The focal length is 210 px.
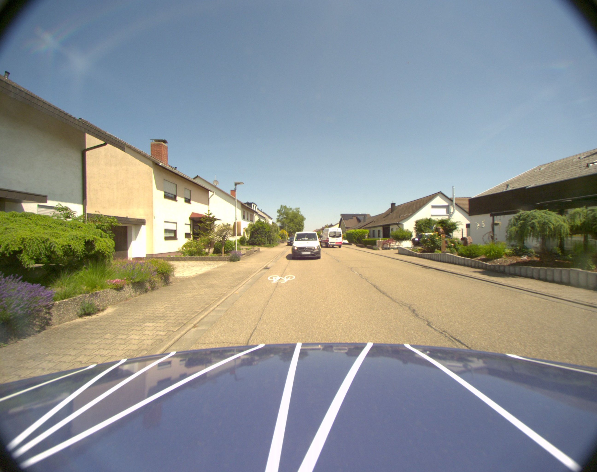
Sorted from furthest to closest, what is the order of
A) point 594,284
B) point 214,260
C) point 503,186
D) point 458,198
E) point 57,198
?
1. point 458,198
2. point 503,186
3. point 214,260
4. point 57,198
5. point 594,284

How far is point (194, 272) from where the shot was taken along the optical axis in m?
9.41

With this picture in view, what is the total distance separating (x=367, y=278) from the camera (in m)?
7.88

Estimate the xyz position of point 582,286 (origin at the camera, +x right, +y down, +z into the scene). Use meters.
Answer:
(7.94, 1.34, 5.88)

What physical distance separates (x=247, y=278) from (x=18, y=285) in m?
5.45

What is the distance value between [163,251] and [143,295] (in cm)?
976

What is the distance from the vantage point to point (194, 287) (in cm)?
674

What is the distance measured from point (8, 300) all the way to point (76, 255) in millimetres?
1677

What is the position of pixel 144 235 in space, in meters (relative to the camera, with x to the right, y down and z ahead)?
(-9.46, -0.19, 12.84)

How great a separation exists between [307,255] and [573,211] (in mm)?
11925

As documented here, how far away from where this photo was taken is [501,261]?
9.45 metres

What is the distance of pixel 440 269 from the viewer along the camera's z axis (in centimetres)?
1004

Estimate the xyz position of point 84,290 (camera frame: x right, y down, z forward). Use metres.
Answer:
(-4.34, 1.05, 4.22)

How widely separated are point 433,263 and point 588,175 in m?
7.41

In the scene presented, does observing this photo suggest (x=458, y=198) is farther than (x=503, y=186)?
Yes

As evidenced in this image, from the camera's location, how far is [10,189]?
22.8 ft

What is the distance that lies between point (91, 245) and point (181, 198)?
12.3 meters

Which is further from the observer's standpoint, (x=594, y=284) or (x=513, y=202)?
(x=513, y=202)

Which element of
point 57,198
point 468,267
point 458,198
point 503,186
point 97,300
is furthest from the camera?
point 458,198

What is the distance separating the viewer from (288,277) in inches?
333

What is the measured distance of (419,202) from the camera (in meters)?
29.6

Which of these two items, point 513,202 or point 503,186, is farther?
point 503,186

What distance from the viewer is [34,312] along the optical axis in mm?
3129
